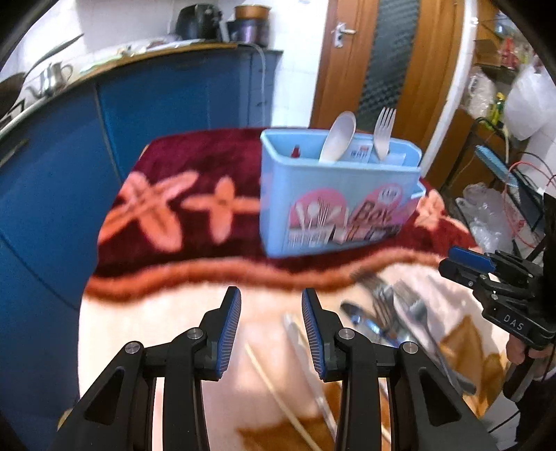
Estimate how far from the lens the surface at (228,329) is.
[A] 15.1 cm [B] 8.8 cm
[B]
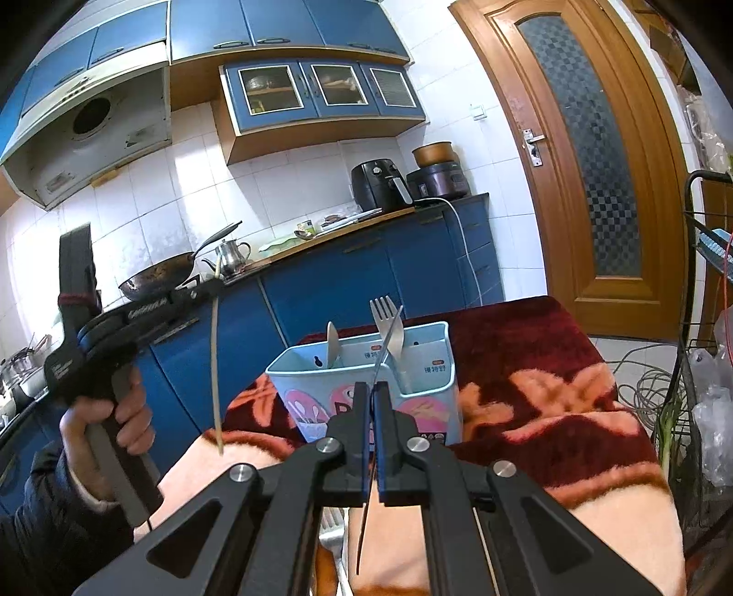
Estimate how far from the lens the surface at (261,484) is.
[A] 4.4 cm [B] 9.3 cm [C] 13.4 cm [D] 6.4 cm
[D]
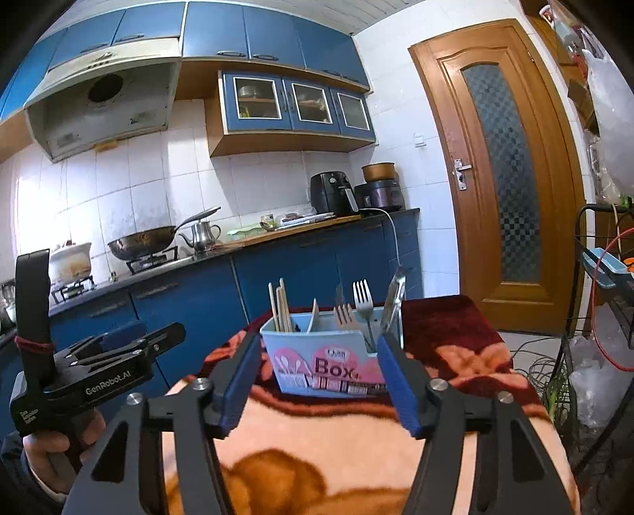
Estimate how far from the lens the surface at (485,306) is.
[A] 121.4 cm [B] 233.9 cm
[A]
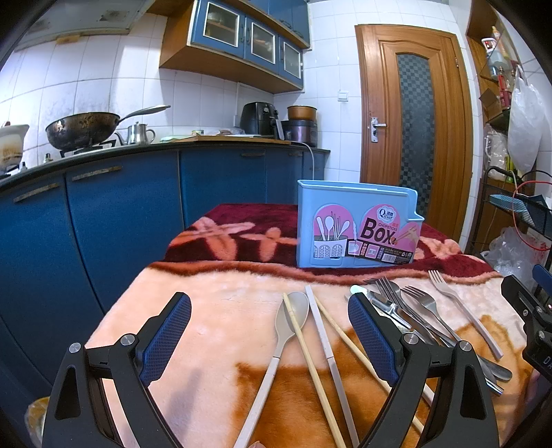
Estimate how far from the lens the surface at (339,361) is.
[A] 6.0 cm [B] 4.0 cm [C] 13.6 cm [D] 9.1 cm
[C]
